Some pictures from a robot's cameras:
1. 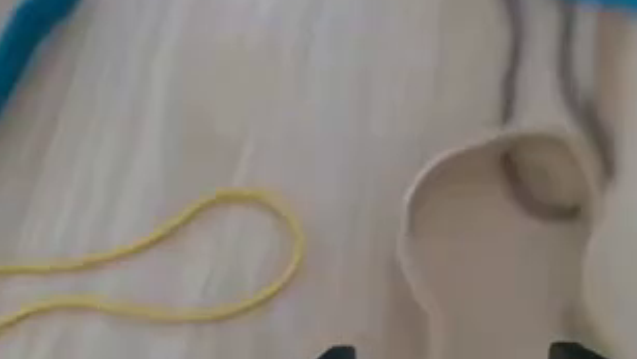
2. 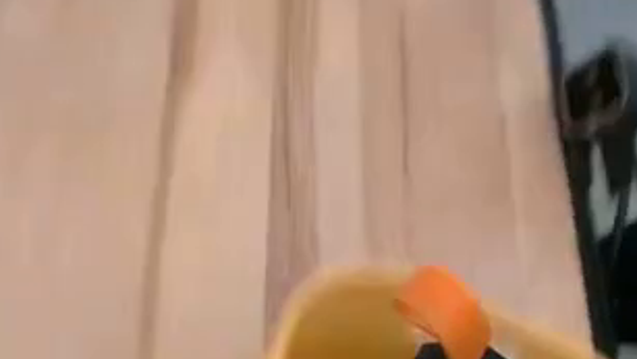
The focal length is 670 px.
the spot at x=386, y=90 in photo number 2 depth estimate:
365 mm.
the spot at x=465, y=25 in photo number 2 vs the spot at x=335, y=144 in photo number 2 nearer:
The spot at x=335, y=144 in photo number 2.
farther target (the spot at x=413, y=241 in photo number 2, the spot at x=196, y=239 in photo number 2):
The spot at x=413, y=241 in photo number 2.
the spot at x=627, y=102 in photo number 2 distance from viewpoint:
384 mm.
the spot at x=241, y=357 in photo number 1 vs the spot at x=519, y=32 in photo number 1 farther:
The spot at x=519, y=32 in photo number 1.
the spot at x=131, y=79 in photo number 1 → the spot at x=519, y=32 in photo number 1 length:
111 mm.
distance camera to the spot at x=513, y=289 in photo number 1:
175 mm.
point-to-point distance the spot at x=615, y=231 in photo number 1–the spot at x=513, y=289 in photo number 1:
35 mm.
